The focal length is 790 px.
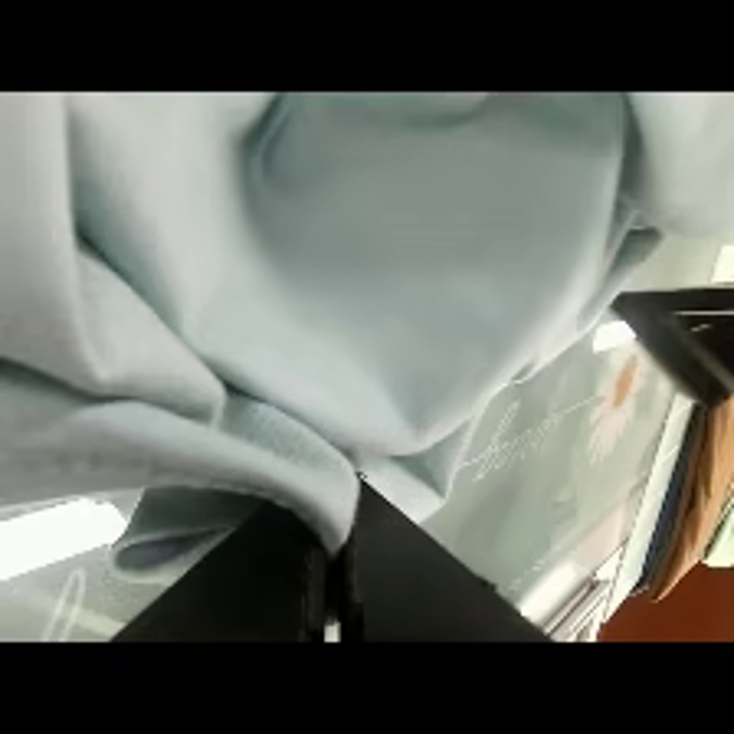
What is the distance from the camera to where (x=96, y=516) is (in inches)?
7.63

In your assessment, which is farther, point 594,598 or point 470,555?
point 594,598

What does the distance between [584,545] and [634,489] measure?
0.107 metres

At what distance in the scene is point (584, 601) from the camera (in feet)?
2.195

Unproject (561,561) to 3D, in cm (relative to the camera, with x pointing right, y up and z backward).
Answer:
(15.8, -13.1, -56.6)

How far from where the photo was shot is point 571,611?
2.108 ft

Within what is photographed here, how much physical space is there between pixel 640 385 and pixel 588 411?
108 mm

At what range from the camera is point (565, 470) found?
1.652 ft

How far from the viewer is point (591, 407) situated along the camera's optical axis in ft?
1.661

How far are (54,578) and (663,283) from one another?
46.9cm

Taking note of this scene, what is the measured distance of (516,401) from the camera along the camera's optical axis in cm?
39.8

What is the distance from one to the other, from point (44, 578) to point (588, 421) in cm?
39.5

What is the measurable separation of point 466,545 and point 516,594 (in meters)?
0.119

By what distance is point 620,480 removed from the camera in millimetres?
637

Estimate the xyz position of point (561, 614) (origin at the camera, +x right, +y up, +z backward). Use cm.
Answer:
(17.2, -18.4, -61.5)

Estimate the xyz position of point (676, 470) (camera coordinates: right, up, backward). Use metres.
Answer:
(0.352, -0.095, -0.827)

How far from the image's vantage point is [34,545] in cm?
18.2

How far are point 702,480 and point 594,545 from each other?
299 mm

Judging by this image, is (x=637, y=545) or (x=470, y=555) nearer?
(x=470, y=555)

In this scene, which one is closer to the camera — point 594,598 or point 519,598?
point 519,598

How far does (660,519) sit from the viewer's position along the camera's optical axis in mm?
838
